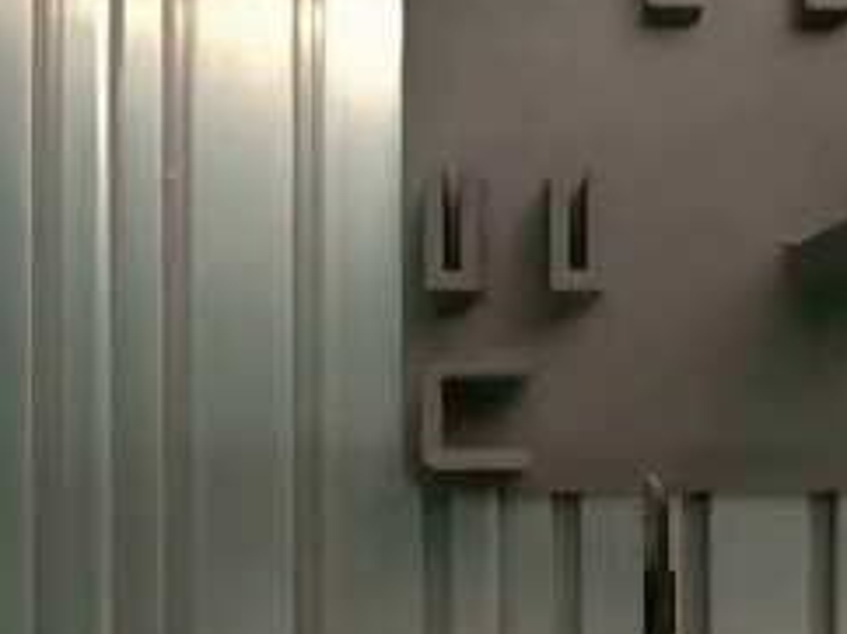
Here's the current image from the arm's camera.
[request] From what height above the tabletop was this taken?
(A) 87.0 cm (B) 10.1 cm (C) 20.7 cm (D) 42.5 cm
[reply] (D) 42.5 cm
